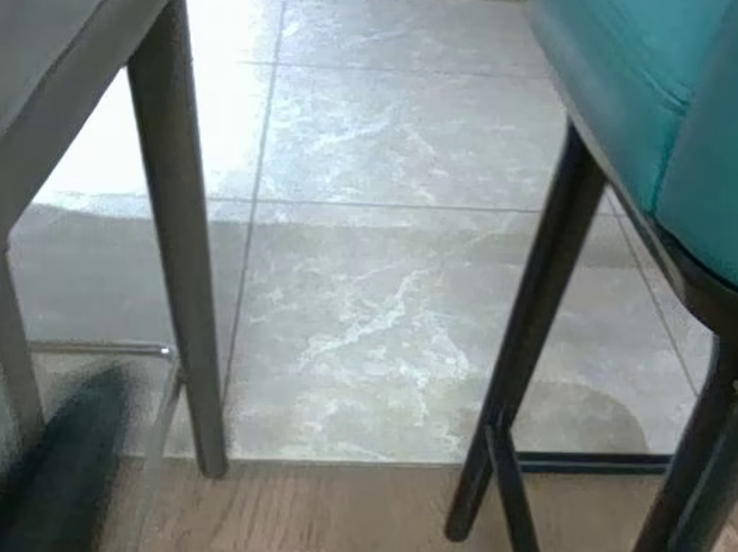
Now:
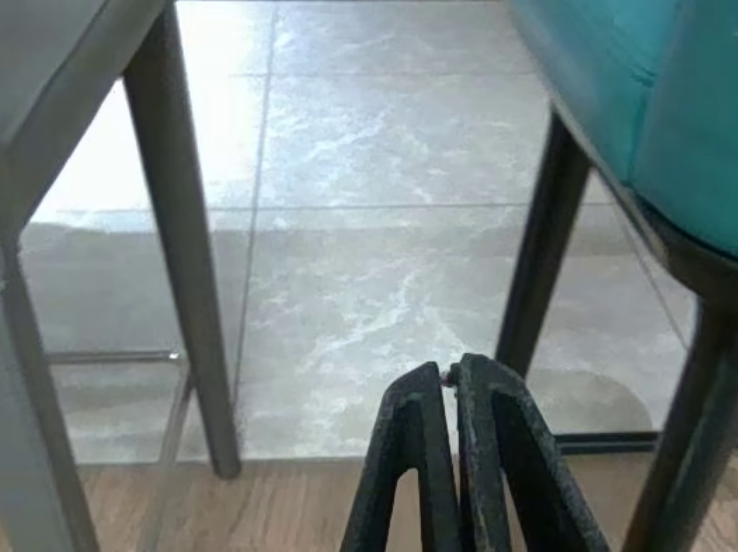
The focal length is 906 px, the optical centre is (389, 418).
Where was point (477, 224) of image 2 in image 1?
[480, 229]
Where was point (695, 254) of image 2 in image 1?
[716, 291]
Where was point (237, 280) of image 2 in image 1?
[234, 273]
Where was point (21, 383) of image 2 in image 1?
[1, 384]
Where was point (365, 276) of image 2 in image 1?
[363, 277]
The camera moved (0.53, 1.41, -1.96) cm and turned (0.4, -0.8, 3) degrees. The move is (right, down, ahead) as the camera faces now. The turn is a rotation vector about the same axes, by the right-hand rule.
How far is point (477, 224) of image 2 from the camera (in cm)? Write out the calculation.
In image 1: (480, 229)
Lens distortion: small
With the camera's turn undone = (480, 229) rotated by (-0.4, 0.8, -3) degrees = (483, 230)
Shift in x = 483 - 477 = 6 px, too small to triangulate
Depth ≈ 145.6 cm
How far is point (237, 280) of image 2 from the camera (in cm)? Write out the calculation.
In image 1: (234, 273)
Lens distortion: small
With the camera's turn undone = (234, 273) rotated by (-0.4, 0.8, -3) degrees = (240, 288)
Shift in y = 288 - 280 = 8 px, too small to triangulate
Depth ≈ 132.8 cm
